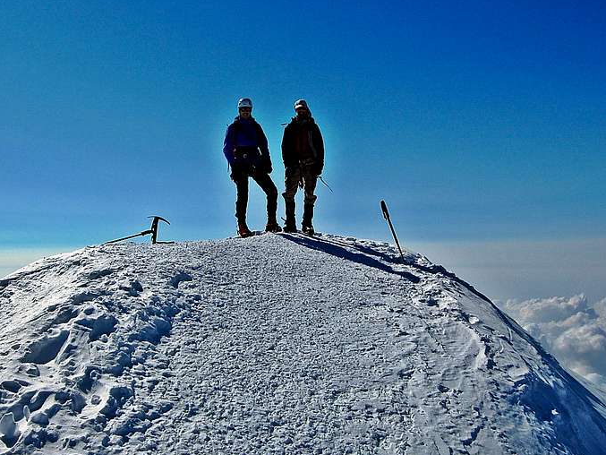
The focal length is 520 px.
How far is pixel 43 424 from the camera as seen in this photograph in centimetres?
457

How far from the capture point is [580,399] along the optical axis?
728cm

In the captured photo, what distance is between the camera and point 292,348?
655cm

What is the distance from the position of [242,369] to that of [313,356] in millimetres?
982

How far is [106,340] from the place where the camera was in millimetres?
5852

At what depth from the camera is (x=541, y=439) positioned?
5.74 metres

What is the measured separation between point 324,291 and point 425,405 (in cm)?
283

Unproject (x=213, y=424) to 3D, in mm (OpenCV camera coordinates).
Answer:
(-860, 1883, 4988)

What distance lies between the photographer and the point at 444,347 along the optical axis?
7.04m

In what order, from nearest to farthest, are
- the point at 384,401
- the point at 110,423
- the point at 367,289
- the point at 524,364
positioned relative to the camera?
the point at 110,423 → the point at 384,401 → the point at 524,364 → the point at 367,289

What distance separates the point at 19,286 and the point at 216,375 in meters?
4.10

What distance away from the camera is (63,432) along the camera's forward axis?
4.53 meters

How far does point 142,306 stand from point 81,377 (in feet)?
5.06

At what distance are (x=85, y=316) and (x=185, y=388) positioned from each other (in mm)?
1658

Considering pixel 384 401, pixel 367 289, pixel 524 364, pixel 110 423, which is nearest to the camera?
pixel 110 423

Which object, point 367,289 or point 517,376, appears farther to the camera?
point 367,289

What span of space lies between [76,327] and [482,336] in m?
5.28

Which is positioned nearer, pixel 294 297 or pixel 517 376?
pixel 517 376

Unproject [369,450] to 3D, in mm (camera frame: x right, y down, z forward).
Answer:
(620, 2124, 5108)

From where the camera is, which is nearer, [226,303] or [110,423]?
[110,423]

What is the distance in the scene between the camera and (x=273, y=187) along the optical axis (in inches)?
493

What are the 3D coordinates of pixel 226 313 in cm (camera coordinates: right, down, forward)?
(-106, 117, 707)

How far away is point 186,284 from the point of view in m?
7.59
